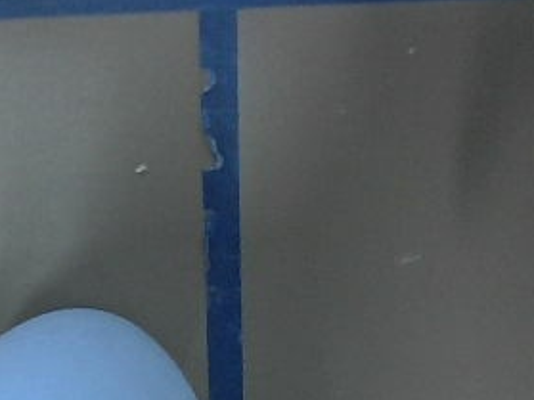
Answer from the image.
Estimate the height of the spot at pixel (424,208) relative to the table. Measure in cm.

0.0

